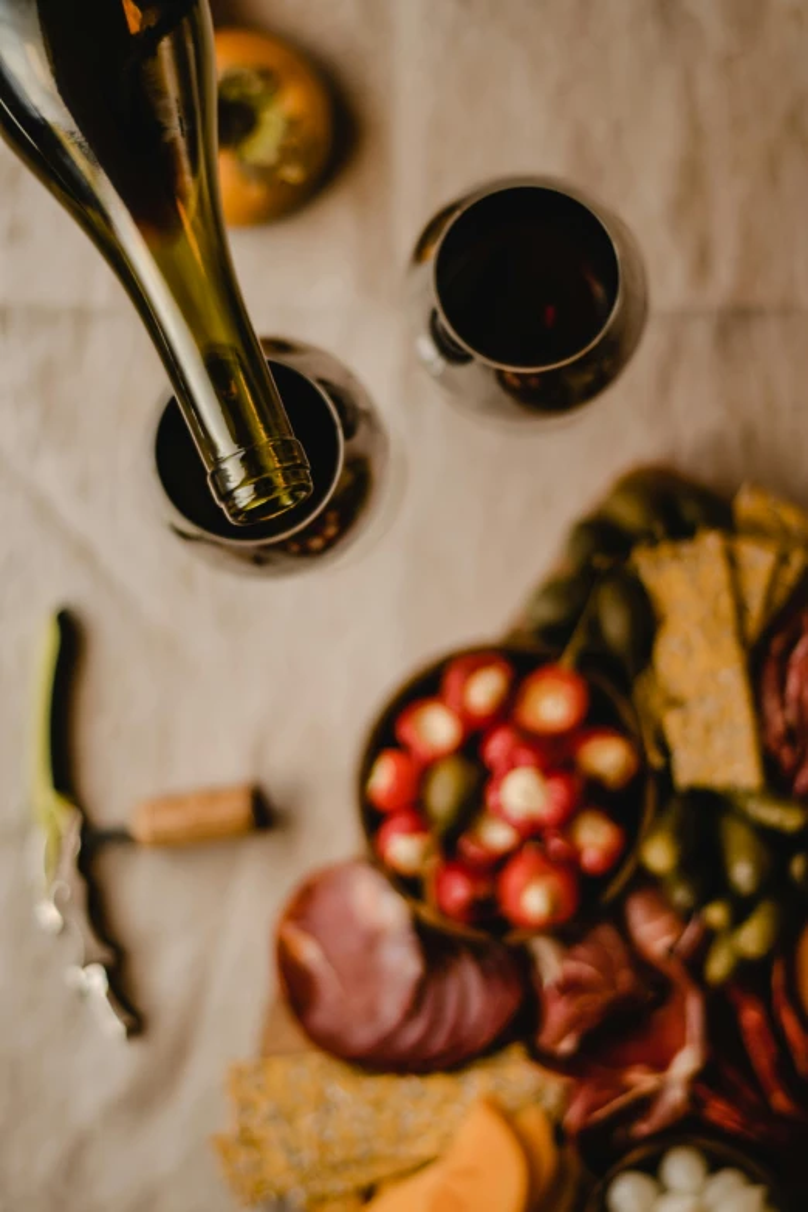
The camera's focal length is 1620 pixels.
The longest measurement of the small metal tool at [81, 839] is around 15.5 cm.
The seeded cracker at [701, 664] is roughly 3.1 cm across.
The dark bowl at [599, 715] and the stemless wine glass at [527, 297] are 15.0 cm apart.
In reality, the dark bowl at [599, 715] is 9.9 cm wide.
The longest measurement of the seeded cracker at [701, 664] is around 8.3 cm.
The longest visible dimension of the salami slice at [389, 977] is 8.8 cm.
